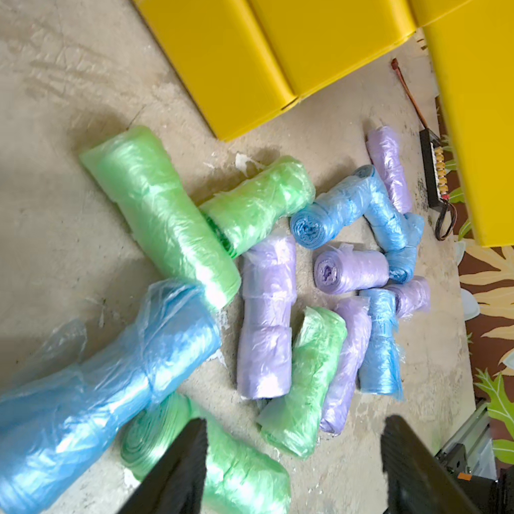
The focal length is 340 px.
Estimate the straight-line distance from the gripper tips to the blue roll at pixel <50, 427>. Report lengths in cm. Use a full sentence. The distance from the fingertips to the blue roll at pixel <50, 427> is 10.0 cm.
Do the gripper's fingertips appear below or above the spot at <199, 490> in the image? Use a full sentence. In the image, the gripper's fingertips are above the spot at <199, 490>.
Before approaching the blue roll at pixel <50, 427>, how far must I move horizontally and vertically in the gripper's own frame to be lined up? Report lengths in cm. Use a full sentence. The in-plane displacement from the gripper axis to the blue roll at pixel <50, 427> amounts to 9.4 cm to the left and 2.6 cm down.
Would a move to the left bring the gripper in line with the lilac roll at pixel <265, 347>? yep
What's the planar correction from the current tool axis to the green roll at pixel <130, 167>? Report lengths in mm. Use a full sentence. To line the gripper up with the green roll at pixel <130, 167> in its own frame, it should move 84 mm to the left and 44 mm up.
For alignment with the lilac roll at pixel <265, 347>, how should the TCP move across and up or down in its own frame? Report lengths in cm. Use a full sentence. The in-plane displacement from the gripper axis to the lilac roll at pixel <265, 347> amounts to 2.3 cm to the left and 6.8 cm down.
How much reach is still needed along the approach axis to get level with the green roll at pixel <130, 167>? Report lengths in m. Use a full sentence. Projected onto the approach axis, the distance from the fingertips to the green roll at pixel <130, 167> comes to 0.104 m.
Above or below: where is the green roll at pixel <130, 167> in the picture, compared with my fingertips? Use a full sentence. The green roll at pixel <130, 167> appears above the fingertips in the picture.
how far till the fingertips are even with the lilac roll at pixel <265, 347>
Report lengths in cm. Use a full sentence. To be level with the lilac roll at pixel <265, 347>, the gripper must still advance 10.7 cm.
